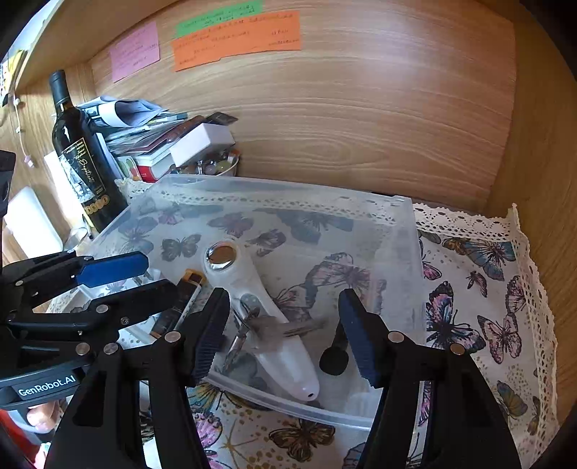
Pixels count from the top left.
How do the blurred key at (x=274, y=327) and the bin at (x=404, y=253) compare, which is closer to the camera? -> The blurred key
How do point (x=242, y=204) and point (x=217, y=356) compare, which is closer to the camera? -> Point (x=217, y=356)
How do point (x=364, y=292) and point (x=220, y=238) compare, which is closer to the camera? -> Point (x=364, y=292)
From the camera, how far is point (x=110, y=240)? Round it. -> 25 cm
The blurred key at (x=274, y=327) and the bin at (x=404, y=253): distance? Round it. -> 15 cm
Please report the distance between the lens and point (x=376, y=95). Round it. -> 22 cm
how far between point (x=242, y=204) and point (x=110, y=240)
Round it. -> 21 cm
